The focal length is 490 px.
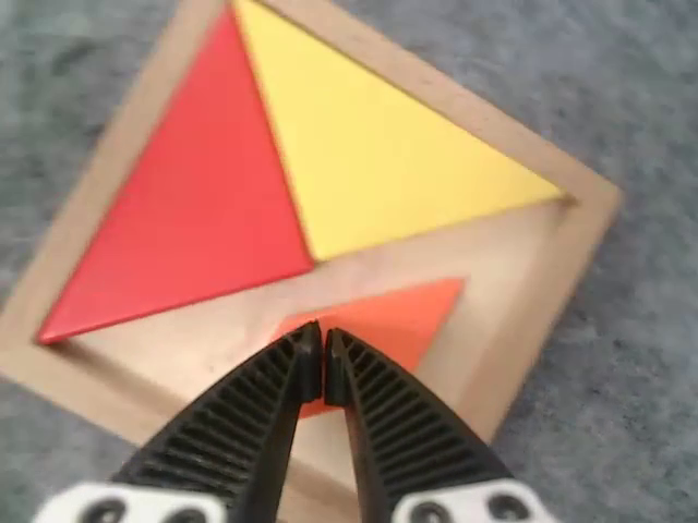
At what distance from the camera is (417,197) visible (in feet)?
0.438

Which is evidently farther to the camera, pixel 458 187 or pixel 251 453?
pixel 458 187

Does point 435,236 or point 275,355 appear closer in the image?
point 275,355

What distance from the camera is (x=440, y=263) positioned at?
0.138 meters

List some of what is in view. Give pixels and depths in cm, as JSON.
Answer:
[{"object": "tray floor", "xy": [513, 262], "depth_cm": 13.9}, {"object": "red triangle", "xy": [187, 217], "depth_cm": 13.0}]

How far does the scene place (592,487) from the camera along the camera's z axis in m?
0.143

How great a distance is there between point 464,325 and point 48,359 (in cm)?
11.0

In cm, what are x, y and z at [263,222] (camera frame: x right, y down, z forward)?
(-2.1, -0.9, 13.1)

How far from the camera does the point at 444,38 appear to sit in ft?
0.449

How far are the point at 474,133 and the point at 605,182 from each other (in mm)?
38

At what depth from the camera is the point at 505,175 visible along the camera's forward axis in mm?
135

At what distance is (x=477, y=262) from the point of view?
0.455 feet

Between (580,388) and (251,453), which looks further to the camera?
(580,388)

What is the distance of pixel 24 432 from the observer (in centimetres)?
13.3

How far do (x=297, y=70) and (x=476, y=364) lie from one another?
93 millimetres

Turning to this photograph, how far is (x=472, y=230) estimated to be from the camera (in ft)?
0.454

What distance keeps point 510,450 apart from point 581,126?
0.094 m

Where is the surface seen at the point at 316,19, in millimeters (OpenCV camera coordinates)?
(-7, -62, 130)
